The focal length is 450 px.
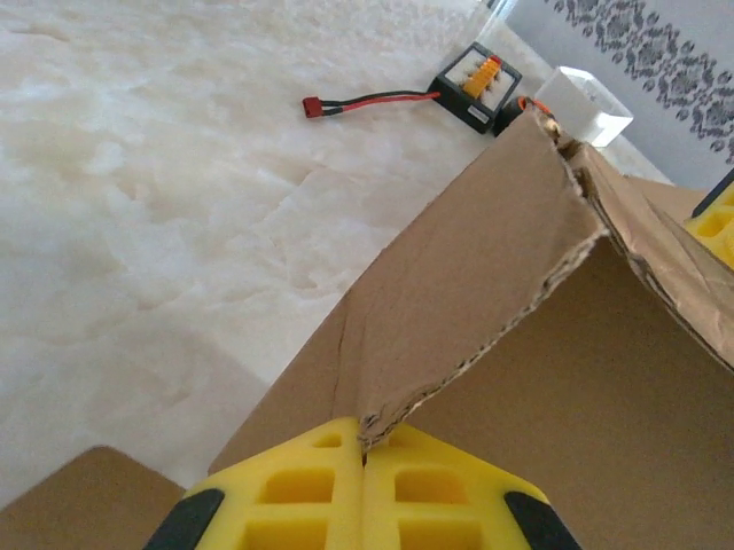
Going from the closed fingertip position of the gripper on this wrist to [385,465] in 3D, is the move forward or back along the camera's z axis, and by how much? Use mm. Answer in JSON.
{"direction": "back", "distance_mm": 22}

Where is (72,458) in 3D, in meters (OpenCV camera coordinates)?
(-0.101, 0.063, 0.157)

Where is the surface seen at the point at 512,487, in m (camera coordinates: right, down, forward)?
(0.022, 0.030, 0.065)

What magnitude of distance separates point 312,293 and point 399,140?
0.577ft

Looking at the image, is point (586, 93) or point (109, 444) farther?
point (586, 93)

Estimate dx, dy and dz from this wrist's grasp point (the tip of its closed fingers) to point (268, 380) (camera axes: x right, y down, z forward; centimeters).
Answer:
(-4.1, 1.2, 10.8)

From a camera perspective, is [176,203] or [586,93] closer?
[176,203]

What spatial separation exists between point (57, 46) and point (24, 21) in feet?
0.081

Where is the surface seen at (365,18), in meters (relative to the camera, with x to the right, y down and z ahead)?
(0.006, -0.268, 0.461)

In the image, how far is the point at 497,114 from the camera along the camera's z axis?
0.418m

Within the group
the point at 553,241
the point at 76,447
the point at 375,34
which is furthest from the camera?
the point at 375,34

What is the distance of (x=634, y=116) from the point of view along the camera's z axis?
0.629m

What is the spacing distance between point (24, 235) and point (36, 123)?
0.239 ft

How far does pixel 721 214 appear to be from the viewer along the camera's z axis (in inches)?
5.98

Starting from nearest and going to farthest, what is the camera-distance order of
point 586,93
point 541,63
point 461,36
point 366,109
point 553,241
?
point 553,241, point 366,109, point 586,93, point 461,36, point 541,63

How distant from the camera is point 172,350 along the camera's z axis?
0.192m

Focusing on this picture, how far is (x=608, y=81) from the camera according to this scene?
641mm

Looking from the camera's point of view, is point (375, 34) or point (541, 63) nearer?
point (375, 34)

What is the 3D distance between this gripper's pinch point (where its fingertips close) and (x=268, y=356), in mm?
123

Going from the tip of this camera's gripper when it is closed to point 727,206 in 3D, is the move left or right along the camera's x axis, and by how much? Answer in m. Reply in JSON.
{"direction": "right", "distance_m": 0.125}

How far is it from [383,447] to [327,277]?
0.175 metres

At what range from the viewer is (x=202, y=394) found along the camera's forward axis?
18.7 cm

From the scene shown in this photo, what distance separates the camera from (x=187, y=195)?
24.2cm

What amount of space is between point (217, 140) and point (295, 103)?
0.079 m

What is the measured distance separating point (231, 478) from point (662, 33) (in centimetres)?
74.8

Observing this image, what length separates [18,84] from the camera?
0.780ft

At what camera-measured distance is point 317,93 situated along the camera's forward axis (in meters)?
0.347
